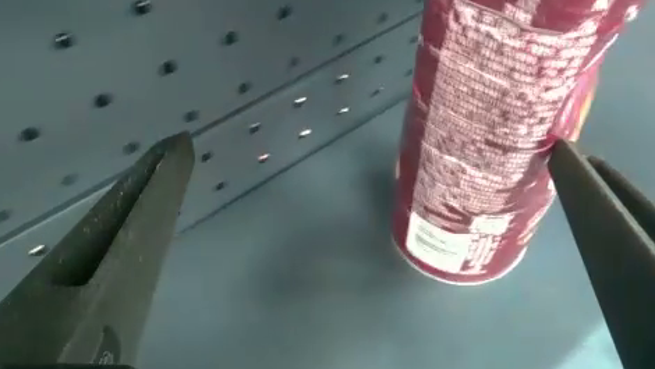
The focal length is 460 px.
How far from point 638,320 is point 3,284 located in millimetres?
203

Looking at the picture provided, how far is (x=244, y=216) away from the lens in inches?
9.15

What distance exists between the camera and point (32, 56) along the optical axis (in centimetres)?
13.1

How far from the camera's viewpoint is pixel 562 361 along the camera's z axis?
189mm

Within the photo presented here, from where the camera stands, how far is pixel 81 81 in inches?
5.70

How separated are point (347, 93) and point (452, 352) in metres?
0.13

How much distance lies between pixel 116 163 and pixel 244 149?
0.192ft

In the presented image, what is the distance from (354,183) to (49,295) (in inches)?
7.02

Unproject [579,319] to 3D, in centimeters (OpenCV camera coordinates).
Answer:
(11.1, 5.9, 19.9)

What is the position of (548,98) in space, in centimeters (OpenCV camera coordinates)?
(5.4, -2.1, 11.0)

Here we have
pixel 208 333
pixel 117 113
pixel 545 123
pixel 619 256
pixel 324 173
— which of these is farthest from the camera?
pixel 324 173

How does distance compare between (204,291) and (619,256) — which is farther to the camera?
(204,291)

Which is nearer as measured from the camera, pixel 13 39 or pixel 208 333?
pixel 13 39

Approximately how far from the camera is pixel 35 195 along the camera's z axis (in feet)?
0.53

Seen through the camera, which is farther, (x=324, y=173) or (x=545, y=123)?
(x=324, y=173)

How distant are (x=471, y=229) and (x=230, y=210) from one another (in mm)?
127

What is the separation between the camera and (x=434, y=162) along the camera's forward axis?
139 mm

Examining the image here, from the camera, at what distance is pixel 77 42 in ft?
0.45

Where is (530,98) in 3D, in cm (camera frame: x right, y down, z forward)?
(4.9, -2.1, 11.0)

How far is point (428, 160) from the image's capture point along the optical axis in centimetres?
14.0

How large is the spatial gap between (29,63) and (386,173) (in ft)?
0.54

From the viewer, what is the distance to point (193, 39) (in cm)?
16.1

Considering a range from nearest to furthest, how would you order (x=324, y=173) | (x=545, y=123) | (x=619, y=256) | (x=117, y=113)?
(x=619, y=256) < (x=545, y=123) < (x=117, y=113) < (x=324, y=173)
